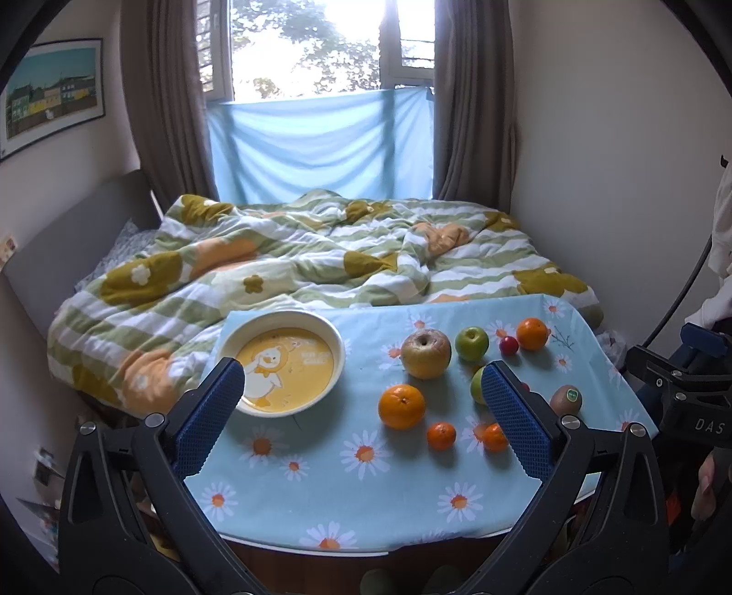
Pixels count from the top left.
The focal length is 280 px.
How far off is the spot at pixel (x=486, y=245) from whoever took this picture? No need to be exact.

40 inches.

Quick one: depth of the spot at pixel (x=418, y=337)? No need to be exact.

15 inches.

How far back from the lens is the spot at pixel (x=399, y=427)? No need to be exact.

12 inches.

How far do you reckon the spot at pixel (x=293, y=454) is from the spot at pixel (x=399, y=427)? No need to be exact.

5 inches.

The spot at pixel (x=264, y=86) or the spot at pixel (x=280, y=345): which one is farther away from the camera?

The spot at pixel (x=264, y=86).

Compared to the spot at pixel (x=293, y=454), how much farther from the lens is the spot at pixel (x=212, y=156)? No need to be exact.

42 inches.

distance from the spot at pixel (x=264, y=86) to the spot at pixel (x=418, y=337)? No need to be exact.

62 inches.

